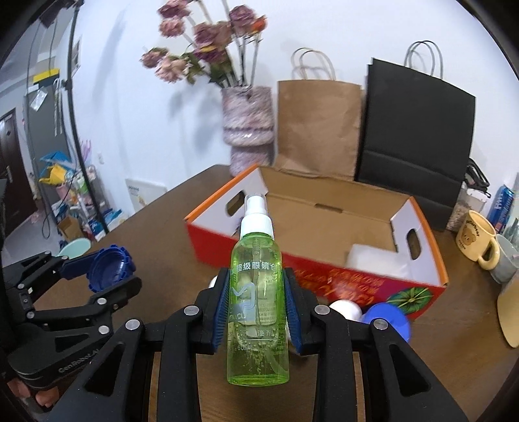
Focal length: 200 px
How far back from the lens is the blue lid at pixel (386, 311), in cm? 16.3 centimetres.
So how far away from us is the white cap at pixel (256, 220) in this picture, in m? Around 0.129 metres.
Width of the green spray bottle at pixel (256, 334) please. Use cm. Probably around 2.7 centimetres.
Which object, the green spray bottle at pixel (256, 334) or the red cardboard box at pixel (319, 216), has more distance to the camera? The red cardboard box is the farther one.
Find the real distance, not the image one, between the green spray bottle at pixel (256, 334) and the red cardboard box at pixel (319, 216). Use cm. I get 31.8 centimetres.
